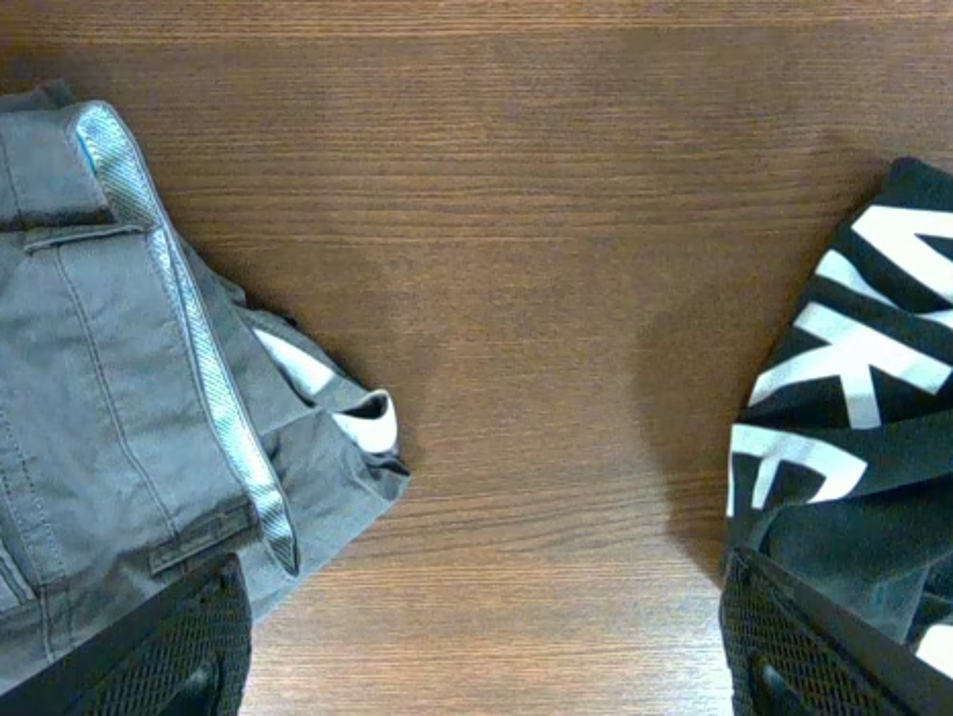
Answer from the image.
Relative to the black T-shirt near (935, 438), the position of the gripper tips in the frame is lower.
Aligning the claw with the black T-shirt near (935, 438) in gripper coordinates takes 7.7 inches right and 3.6 inches down.
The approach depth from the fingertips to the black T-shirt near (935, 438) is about 6.9 inches.
